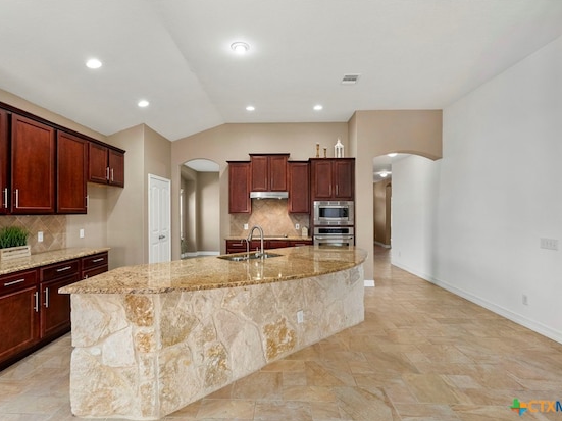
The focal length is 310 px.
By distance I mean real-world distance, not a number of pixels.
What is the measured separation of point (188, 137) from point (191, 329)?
4890 millimetres

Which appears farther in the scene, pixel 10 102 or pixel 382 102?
pixel 382 102

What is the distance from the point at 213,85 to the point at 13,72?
2244 millimetres

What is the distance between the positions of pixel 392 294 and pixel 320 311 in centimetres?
240

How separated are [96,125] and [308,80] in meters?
3.20

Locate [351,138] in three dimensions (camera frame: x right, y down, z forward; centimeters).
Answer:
(133, -137, 599)

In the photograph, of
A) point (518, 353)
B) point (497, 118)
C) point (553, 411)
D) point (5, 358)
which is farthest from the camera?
point (497, 118)

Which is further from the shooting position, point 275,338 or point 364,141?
point 364,141

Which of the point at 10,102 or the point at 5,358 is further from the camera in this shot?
the point at 10,102

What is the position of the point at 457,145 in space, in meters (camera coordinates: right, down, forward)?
(2.80, -1.04, 5.09)

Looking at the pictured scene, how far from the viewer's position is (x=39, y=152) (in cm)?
326

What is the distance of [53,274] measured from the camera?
10.3 feet

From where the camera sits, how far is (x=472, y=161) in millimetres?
4697

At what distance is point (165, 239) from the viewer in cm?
588

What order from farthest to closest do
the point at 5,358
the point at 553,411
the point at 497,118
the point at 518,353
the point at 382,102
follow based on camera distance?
the point at 382,102 → the point at 497,118 → the point at 518,353 → the point at 5,358 → the point at 553,411

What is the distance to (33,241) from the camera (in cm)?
358

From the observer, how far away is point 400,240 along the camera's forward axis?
754 centimetres

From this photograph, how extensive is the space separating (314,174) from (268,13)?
3209 mm

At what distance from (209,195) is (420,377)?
8217 millimetres

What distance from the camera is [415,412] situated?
2.15 metres

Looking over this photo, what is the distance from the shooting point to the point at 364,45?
11.3ft

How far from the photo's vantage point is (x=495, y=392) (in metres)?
2.40

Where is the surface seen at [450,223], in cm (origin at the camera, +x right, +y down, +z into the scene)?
(281, 22, 530)
